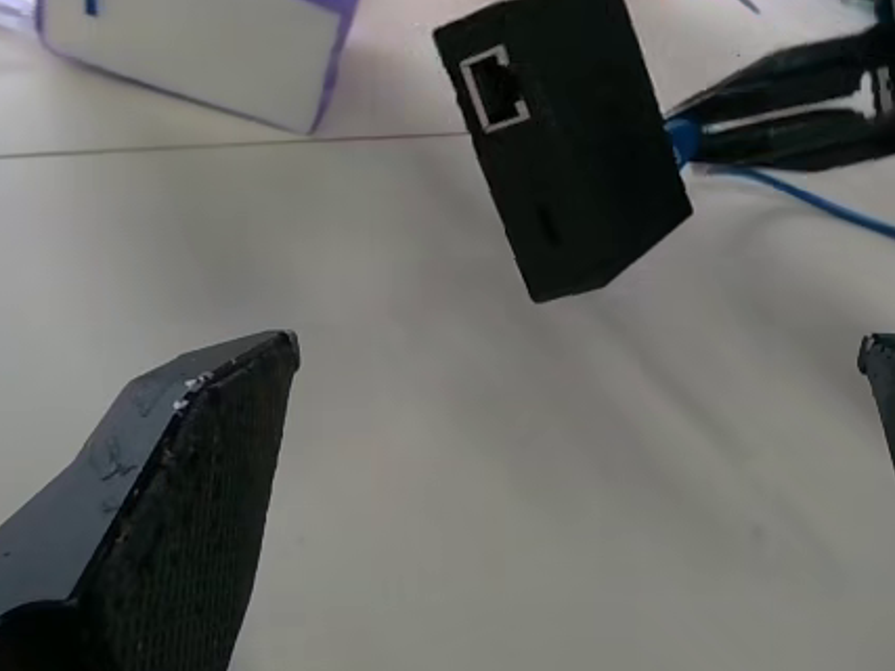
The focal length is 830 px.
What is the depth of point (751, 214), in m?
0.350
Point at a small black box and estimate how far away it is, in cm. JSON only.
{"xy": [558, 103], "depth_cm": 17.6}
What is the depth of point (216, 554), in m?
0.075
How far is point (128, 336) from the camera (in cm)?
19.3
